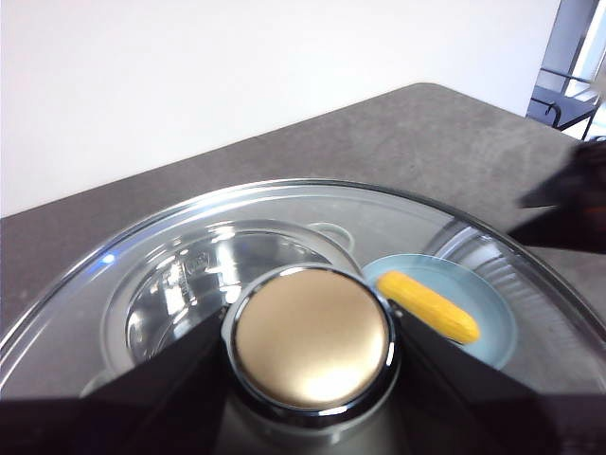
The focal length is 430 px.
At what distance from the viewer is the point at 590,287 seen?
58.4 centimetres

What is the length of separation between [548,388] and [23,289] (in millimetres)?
666

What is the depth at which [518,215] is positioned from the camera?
0.71 metres

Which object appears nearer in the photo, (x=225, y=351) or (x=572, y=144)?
(x=225, y=351)

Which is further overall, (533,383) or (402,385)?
(533,383)

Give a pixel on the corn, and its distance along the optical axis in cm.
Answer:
(426, 305), 52.7 cm

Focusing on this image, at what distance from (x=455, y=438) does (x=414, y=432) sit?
0.02 m

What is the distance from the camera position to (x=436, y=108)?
1.04 metres

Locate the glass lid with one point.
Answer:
[189,246]

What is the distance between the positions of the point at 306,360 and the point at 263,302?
0.02 metres

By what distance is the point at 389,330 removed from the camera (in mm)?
98

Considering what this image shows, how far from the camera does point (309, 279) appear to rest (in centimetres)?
10.8

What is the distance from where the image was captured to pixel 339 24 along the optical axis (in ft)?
3.00

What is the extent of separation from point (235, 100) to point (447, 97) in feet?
1.80

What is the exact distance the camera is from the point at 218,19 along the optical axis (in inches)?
29.86

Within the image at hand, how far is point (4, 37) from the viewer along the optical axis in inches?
23.28

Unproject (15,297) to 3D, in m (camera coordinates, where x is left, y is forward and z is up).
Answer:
(0.395, 0.580, -0.093)

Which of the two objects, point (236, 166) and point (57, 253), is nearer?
point (57, 253)

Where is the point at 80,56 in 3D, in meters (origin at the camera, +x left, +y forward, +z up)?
(0.351, 0.663, 0.263)
